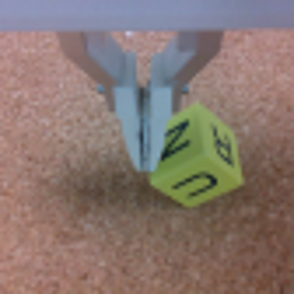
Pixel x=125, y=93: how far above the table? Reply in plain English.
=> Relative to the table, the height of pixel x=125, y=93 is 3.8 centimeters.
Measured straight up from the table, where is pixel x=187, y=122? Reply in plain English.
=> Pixel x=187, y=122 is 4.1 centimeters above the table.
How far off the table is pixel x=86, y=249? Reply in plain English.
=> Measured up from the table, pixel x=86, y=249 is at 0.0 centimeters.
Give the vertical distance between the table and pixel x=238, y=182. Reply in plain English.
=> Relative to the table, the height of pixel x=238, y=182 is 1.9 centimeters.
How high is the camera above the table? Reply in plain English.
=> The lens's height over the table is 18.3 centimeters.
